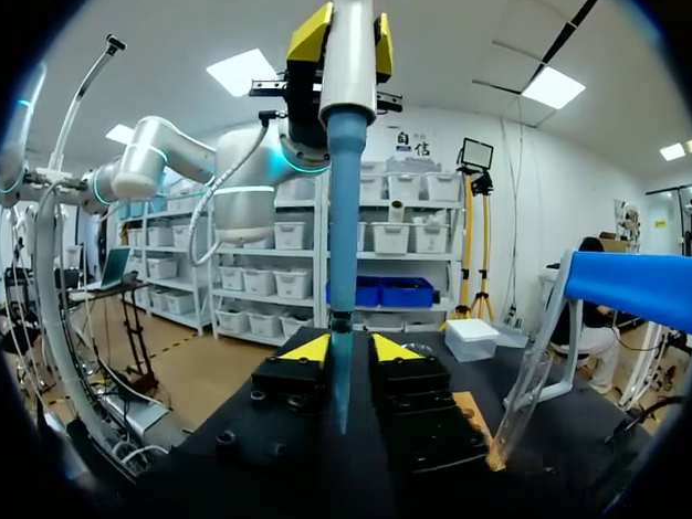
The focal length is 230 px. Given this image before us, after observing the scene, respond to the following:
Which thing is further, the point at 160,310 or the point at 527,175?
the point at 160,310

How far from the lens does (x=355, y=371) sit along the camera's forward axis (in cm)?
45.2

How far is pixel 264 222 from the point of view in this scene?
335 mm

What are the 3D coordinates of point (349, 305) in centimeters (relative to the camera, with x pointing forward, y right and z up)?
(9.3, 0.2, -1.8)

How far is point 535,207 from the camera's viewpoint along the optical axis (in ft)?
6.571

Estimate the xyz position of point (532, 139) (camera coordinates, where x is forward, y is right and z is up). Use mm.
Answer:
(1950, 2357, 1508)

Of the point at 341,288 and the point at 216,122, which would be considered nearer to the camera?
the point at 341,288

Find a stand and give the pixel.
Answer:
[482, 249]

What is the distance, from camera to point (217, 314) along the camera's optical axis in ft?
6.832

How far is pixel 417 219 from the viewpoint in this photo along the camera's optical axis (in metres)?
1.732

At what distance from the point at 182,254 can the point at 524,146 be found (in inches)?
184.75

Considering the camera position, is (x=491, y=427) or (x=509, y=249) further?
(x=509, y=249)

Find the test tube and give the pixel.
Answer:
(339,381)

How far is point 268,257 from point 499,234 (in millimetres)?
2505

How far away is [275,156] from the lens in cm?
32.0

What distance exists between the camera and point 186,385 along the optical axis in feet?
3.998

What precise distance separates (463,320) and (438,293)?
1.368 m

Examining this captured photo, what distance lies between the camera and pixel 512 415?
0.338 feet

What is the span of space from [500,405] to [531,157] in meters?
3.020
